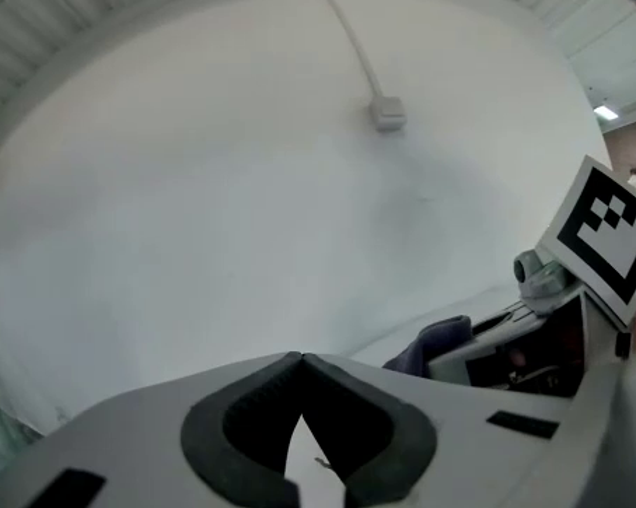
### what is distance of the cloth to the camera
Answer in inches.
5.2 in

### From this vantage point, how far off is the surface at [121, 321] in inches?
19.6 in

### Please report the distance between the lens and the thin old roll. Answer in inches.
This photo doesn't show any thin old roll.

